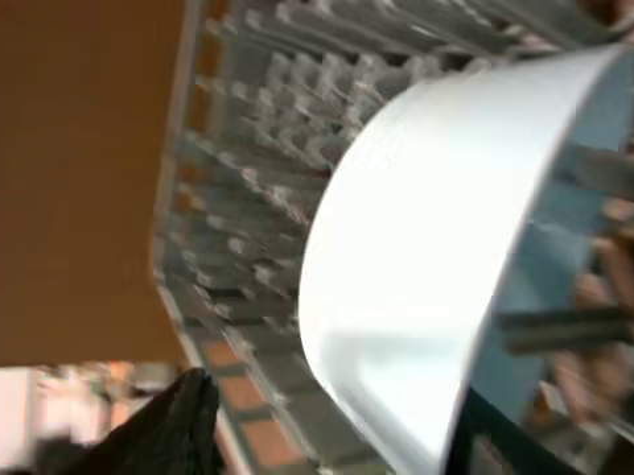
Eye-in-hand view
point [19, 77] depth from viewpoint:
0.50 metres
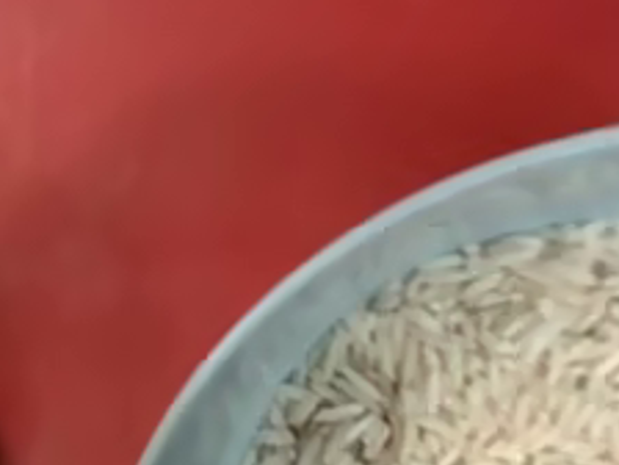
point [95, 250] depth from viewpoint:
0.13 metres
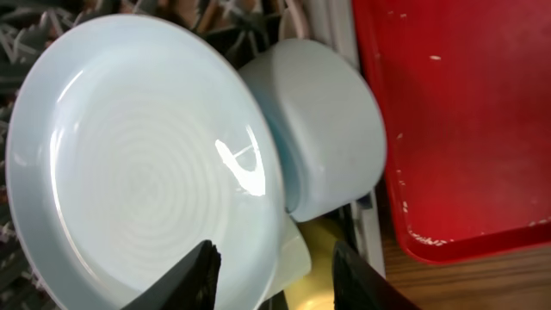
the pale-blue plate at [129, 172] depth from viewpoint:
0.18 metres
